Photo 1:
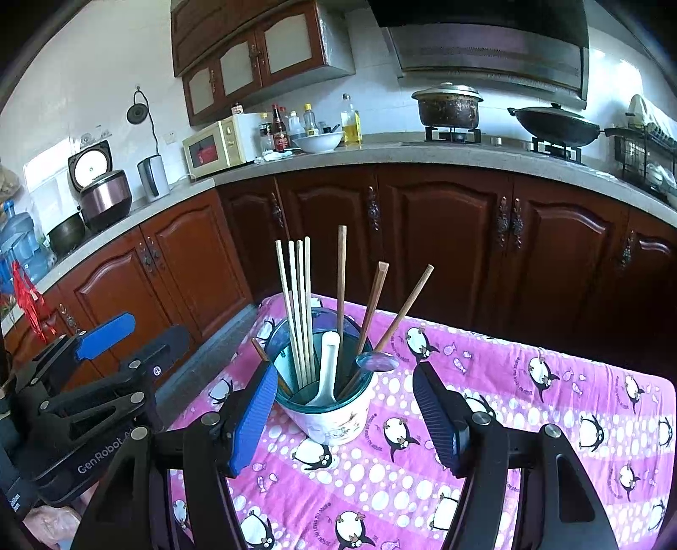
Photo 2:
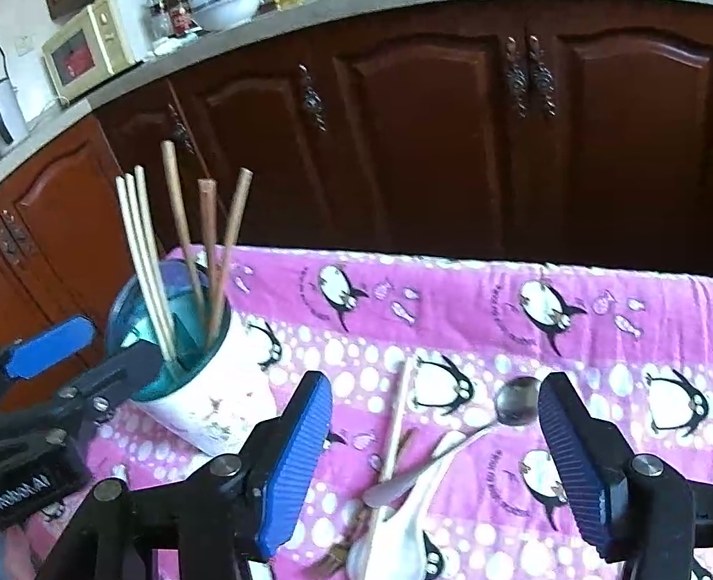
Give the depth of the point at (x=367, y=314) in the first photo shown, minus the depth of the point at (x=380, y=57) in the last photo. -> -414 millimeters
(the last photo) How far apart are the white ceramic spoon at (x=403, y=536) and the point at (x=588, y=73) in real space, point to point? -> Around 686 millimeters
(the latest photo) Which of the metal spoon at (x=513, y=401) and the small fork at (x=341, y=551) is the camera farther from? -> The metal spoon
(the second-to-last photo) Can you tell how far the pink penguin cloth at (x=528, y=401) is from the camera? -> Around 270 millimeters
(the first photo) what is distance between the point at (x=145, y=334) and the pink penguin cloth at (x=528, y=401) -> Around 1254 millimeters
